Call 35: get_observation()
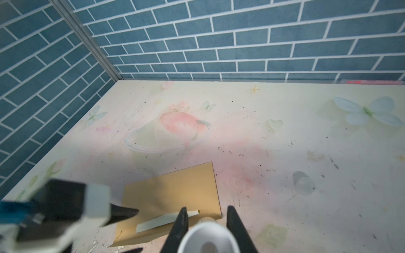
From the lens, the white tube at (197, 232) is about 7.1 cm away.
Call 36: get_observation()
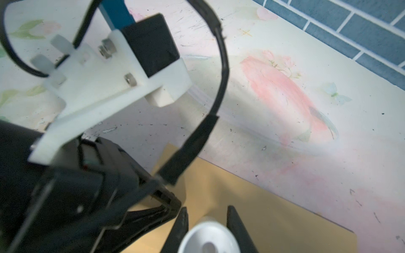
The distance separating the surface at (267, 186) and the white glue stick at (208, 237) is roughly 11.7 cm.
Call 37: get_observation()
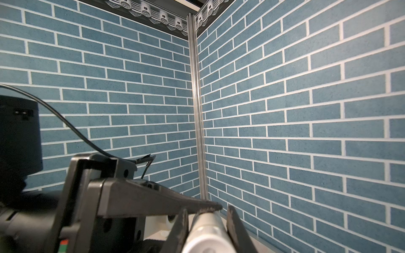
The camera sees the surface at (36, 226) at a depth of 8.9 cm.
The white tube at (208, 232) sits 6.7 cm from the camera.
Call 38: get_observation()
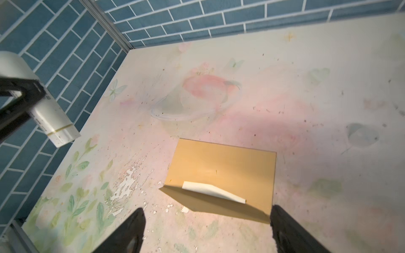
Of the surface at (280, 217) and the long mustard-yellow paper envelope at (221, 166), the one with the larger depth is the long mustard-yellow paper envelope at (221, 166).
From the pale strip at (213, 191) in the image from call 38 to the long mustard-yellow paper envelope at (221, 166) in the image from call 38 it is 4.8 cm.
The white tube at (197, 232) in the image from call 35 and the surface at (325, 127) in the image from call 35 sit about 36.7 cm from each other.
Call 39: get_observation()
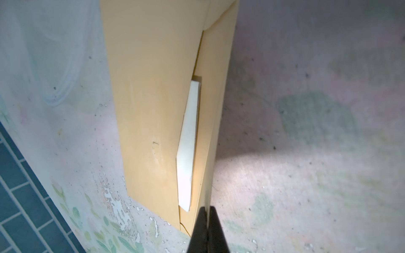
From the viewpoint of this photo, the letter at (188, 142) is 12.9 cm away.
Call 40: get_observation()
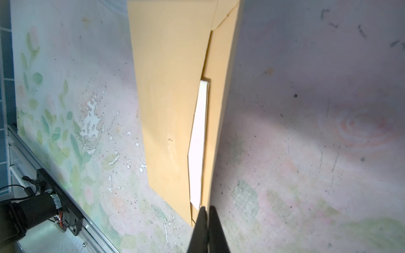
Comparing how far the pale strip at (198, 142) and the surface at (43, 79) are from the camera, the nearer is the pale strip at (198, 142).
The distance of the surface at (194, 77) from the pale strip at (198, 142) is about 4.8 cm.
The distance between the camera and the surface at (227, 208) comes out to 18.2 cm.
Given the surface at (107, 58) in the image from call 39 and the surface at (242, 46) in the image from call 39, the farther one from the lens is the surface at (107, 58) in the image from call 39.
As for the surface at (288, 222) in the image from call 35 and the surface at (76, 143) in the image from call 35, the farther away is the surface at (76, 143) in the image from call 35.
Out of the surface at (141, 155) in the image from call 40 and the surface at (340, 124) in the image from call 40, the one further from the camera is the surface at (141, 155) in the image from call 40.
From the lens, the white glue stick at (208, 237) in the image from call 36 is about 6.9 cm away.
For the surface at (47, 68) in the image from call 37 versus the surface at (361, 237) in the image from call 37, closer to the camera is the surface at (361, 237) in the image from call 37.
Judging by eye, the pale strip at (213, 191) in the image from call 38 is 28.0 cm from the camera.
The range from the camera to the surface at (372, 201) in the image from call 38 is 20.2 cm.
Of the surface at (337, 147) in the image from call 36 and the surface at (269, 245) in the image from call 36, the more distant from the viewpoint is the surface at (337, 147) in the image from call 36.
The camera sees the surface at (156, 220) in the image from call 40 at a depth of 24.2 cm.
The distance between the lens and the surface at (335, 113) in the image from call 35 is 32.8 cm.
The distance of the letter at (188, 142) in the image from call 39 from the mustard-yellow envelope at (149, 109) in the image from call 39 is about 5.1 cm.
